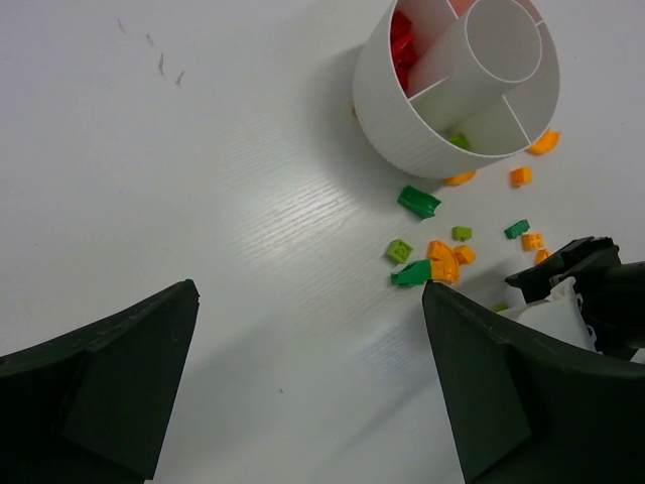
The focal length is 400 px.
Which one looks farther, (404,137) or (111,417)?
(404,137)

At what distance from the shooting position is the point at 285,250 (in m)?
0.323

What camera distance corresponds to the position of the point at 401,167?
13.06 inches

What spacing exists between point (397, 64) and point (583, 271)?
209 millimetres

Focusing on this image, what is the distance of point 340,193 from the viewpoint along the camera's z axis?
1.122 feet

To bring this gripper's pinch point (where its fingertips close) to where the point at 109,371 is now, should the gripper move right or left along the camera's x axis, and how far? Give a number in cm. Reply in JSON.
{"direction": "left", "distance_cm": 4.3}

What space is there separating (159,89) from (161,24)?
5.4 centimetres

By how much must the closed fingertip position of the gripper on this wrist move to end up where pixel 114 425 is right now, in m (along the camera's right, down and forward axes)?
(-0.044, 0.025, -0.056)

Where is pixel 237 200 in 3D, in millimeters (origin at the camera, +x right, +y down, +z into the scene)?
(-71, -34, 316)

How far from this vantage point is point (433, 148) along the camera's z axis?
0.923 feet

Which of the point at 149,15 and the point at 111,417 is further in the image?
the point at 149,15

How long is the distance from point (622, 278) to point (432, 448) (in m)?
0.208

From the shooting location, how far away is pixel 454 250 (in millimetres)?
366

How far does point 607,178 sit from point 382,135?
0.981ft

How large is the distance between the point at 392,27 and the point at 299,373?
284 mm

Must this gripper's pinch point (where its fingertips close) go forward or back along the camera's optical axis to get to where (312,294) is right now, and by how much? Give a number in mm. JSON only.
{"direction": "forward", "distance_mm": 177}

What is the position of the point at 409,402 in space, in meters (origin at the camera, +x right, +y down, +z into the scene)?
(0.073, 0.140, 0.343)

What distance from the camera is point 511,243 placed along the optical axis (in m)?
0.391

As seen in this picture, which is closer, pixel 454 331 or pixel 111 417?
pixel 111 417

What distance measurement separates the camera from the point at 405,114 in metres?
0.271

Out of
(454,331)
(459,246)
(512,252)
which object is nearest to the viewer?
(454,331)

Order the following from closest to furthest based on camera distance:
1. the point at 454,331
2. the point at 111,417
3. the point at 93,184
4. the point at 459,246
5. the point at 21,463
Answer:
the point at 21,463 < the point at 111,417 < the point at 454,331 < the point at 93,184 < the point at 459,246

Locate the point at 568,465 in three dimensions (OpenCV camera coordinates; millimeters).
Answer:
(41, 38, 66)

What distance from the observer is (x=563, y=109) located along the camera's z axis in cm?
42.8

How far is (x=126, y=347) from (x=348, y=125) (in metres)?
0.292

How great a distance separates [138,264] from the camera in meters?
0.290

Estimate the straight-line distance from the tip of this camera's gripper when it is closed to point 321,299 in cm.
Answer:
18.1
